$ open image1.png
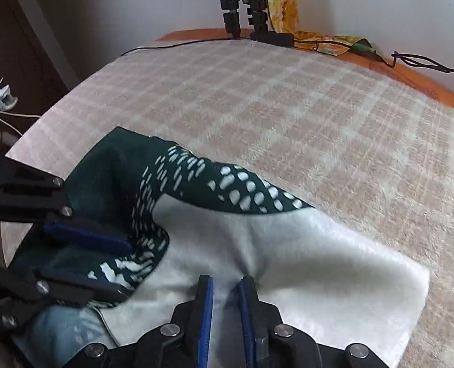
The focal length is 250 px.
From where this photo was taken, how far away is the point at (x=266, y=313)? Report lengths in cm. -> 8.1 cm
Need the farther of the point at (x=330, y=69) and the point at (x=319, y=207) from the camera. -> the point at (x=330, y=69)
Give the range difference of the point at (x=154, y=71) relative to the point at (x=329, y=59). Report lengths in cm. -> 6.5 cm
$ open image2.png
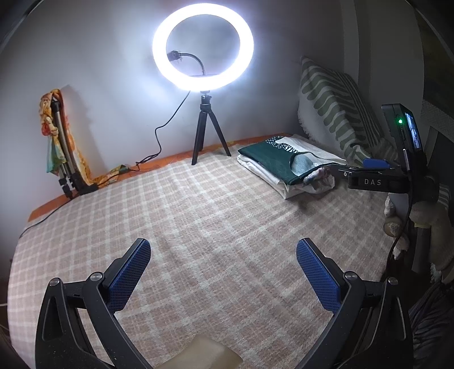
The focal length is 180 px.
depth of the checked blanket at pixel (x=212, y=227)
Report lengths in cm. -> 31.6 cm
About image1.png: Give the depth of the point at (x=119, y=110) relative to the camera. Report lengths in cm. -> 27.0 cm
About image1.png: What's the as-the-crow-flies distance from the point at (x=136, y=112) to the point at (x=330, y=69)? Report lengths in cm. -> 22.2 cm
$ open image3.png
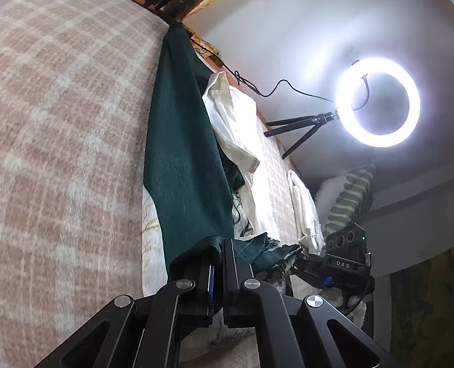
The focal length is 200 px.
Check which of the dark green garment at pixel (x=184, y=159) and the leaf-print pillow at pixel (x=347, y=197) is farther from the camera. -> the leaf-print pillow
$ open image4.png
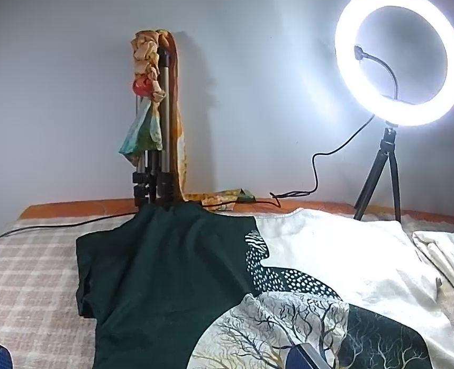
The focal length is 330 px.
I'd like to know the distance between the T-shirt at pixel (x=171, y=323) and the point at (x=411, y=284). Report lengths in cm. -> 34.8 cm
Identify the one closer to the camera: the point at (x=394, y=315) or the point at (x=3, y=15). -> the point at (x=394, y=315)
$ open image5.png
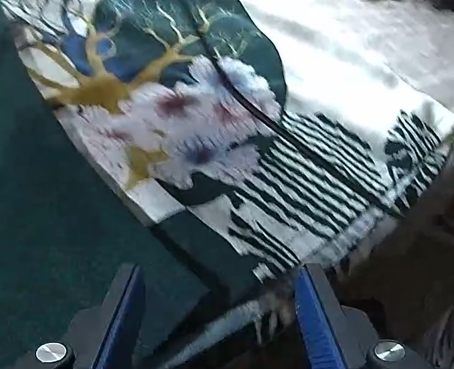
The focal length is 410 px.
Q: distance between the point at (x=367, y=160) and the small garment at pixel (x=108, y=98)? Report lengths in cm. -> 16.0 cm
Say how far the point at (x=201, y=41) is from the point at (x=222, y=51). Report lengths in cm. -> 1.7 cm
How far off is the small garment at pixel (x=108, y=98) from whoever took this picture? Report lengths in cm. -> 21.6 cm
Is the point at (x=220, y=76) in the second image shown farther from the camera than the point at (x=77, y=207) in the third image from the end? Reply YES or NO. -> YES
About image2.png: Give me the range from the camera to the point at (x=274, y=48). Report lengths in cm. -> 49.2 cm
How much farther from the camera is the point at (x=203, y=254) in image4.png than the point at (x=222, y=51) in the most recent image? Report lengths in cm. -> 17.2 cm
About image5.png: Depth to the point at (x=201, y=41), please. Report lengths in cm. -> 27.6 cm
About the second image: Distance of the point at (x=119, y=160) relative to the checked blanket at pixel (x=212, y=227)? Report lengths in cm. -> 38.2 cm
